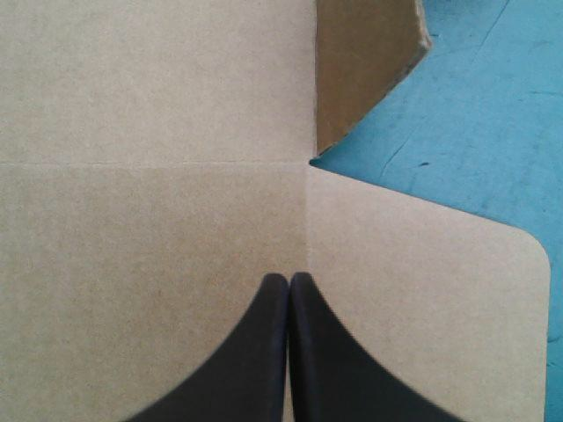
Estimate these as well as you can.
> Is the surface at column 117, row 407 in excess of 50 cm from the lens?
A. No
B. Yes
A
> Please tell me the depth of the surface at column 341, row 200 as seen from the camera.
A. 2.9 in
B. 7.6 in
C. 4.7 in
B
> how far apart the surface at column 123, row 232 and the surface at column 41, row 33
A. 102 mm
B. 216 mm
A
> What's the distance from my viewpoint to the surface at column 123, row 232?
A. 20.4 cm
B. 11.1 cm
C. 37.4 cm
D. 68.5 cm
A
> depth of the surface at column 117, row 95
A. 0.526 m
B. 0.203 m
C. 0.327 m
B
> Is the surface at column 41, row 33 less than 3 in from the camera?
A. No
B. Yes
A
